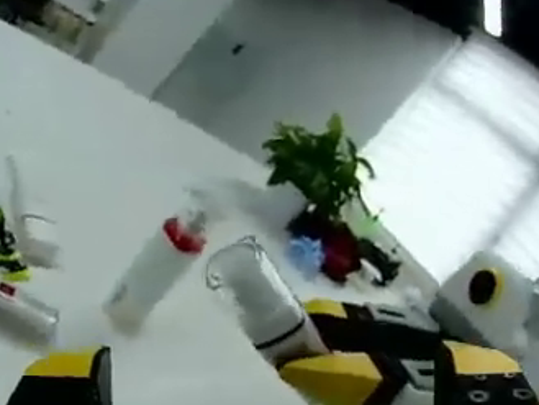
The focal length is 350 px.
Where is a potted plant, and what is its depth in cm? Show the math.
Position in the image: (321, 163)
Endpoints: (299, 126), (358, 264)
Size in the image = sqrt((358 - 299)^2 + (264 - 126)^2) = 150 px
Actual size: about 50.3 cm
Depth = focal length * actual size / size in the image = 350 * 50.3 / 150 = 117.4 cm
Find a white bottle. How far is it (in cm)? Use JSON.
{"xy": [169, 253], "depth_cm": 30.4}
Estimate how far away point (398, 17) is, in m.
2.409
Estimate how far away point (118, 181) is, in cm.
57.3
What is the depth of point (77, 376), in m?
0.079
